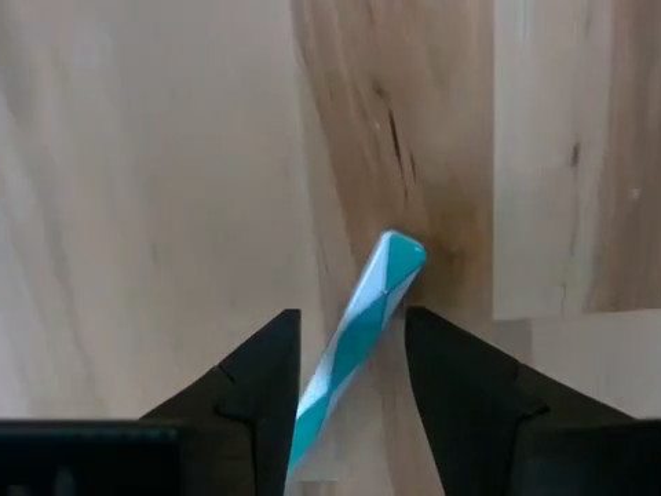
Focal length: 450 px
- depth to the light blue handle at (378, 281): 98 mm
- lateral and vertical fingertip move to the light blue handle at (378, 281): right: 3 mm / up: 16 mm
